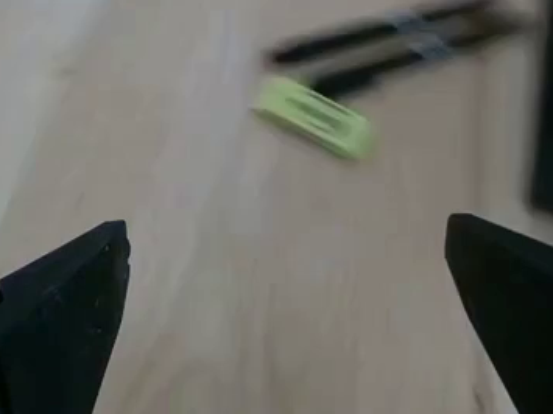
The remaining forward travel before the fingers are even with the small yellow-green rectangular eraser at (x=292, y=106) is 5 in.
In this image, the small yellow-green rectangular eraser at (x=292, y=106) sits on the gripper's right.
